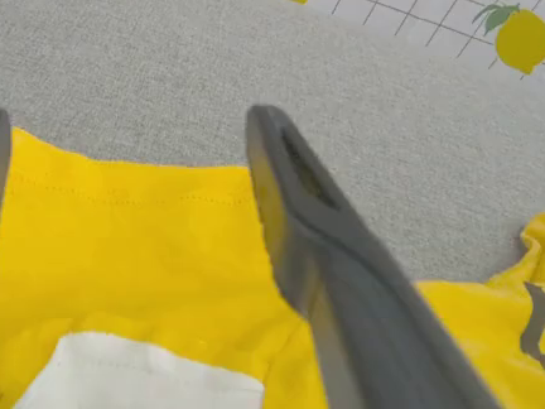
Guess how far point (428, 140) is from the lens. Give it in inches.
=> 14.2
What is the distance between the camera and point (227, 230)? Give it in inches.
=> 9.9
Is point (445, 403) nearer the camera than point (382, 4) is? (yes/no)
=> Yes.
